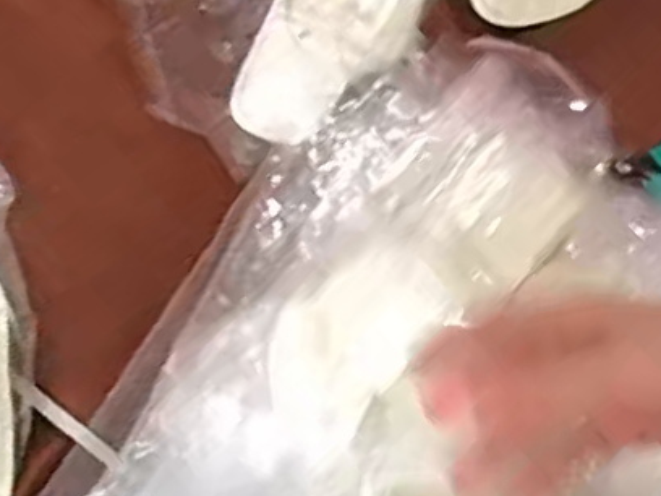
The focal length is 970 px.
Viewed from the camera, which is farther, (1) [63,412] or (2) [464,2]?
(2) [464,2]

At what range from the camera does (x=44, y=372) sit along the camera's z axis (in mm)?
653

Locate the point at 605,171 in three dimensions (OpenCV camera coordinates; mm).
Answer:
(184, -51, 626)

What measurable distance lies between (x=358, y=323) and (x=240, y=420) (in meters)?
0.083

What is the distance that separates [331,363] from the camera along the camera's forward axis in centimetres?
56.0

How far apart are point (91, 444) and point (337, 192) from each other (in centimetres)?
21.3

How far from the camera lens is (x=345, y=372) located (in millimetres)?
561

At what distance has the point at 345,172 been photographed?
2.034ft

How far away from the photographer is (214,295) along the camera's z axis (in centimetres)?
60.1

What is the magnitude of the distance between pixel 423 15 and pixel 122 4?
0.761 ft

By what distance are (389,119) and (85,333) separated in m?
0.238

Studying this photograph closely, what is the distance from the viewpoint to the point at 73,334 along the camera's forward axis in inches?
26.12

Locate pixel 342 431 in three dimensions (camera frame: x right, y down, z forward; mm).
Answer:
(9, 102, 559)

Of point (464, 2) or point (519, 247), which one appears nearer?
point (519, 247)

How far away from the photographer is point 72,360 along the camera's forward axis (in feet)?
2.157

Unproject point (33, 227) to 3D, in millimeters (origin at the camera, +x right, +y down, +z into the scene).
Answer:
(-197, -16, 706)

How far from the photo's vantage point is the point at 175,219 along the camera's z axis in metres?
0.693

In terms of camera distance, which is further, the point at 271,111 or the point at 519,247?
the point at 271,111

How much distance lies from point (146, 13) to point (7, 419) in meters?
0.309

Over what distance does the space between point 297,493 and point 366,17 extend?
1.090ft

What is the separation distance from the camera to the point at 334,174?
24.44 inches
